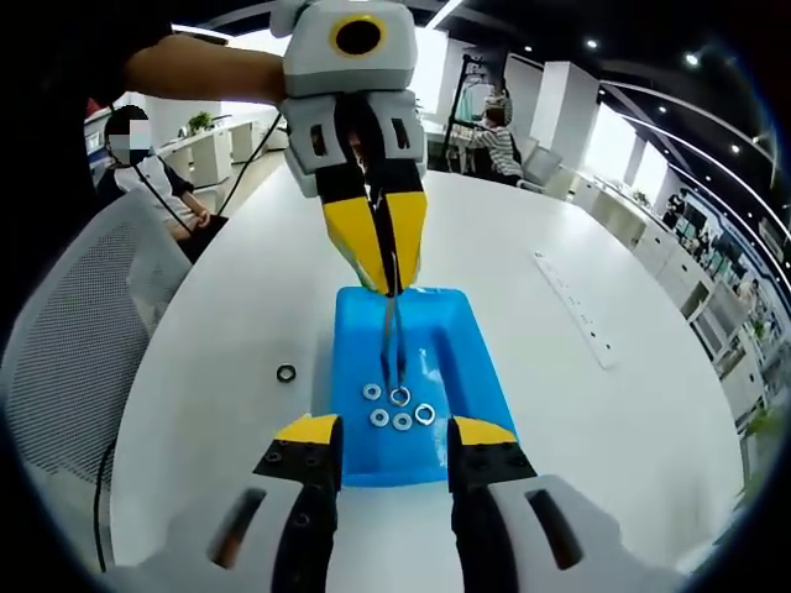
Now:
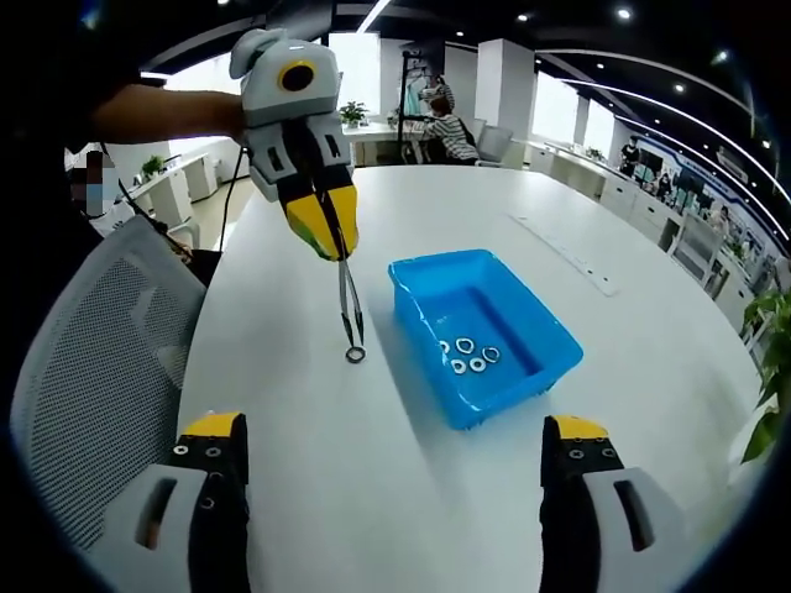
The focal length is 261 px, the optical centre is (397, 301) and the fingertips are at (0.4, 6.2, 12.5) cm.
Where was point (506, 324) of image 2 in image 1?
[458, 383]
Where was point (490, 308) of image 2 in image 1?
[448, 359]
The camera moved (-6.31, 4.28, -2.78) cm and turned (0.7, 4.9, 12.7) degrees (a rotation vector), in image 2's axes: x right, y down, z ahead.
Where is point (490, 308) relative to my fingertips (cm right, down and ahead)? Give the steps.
Same point in image 1: (448, 359)
Lens distortion: small
Corrected for the turn = (448, 359) rotated by (-0.7, -4.9, -12.7) degrees = (437, 351)
Parallax in x = 437 − 490 = -53 px
Pixels from centre = 437 − 397 = 40 px
Depth = (focal length × move right − pixels from centre × move ahead) / parallax = (261 × (-6.31) − 40 × (-2.78)) / (-53) = (-1646.91 − (-111.2)) / (-53) = -1535.71 / (-53) = 29.0 cm
Right of the camera ≈ 10.7 cm
Down from the camera ≈ 0.8 cm
Offset = (right, down, depth) − fingertips = (10.7, 0.8, 29.0) − (0.4, 6.2, 12.5) = (10.3, -5.4, 16.5) cm
If I closed now, would that point be between the fingertips? no
